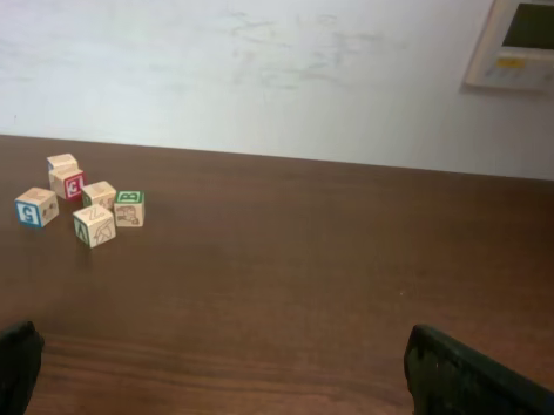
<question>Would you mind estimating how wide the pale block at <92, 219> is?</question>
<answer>I'd put it at 4.2 cm.</answer>
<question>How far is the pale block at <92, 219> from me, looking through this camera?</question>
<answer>38.1 cm or so.</answer>
